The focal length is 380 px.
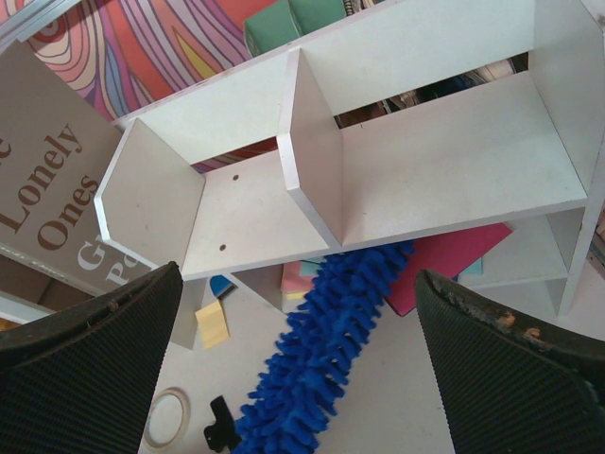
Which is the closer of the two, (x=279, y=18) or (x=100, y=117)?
(x=100, y=117)

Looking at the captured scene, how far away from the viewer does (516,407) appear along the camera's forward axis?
0.081 metres

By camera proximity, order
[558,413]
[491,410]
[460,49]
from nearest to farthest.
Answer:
1. [558,413]
2. [491,410]
3. [460,49]

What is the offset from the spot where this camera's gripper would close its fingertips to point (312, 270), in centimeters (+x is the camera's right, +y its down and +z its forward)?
(1.5, 3.3, 32.4)

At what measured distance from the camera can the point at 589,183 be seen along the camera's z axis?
250 mm

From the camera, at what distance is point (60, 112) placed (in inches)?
13.53

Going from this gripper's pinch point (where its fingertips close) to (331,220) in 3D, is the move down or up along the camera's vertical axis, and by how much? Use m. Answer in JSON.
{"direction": "up", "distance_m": 0.026}

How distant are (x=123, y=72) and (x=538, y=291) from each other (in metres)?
0.747

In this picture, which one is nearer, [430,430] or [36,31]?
[430,430]

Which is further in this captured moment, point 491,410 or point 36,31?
point 36,31

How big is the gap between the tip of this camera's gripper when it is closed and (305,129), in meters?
0.176

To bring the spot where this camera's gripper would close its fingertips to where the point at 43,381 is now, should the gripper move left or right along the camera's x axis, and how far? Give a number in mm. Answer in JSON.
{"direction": "left", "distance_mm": 48}

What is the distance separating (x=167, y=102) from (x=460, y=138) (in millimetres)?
283

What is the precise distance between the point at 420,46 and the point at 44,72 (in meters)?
0.331

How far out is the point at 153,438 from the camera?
0.601 m

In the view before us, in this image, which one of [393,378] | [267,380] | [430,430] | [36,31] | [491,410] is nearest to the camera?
[491,410]

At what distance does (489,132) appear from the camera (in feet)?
1.057

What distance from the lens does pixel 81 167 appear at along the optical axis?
35.9 centimetres

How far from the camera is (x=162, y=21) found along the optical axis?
61.4cm

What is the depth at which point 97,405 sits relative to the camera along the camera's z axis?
0.297ft

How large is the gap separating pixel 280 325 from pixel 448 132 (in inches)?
15.71

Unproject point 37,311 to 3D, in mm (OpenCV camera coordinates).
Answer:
(-281, 85, 394)

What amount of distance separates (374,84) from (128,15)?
1.569 ft

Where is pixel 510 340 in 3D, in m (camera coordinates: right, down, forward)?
(0.047, 0.024, 0.083)

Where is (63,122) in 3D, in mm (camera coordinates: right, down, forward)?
(-222, -101, 346)

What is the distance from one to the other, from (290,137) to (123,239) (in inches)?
7.67

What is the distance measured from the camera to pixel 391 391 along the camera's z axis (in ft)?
1.590
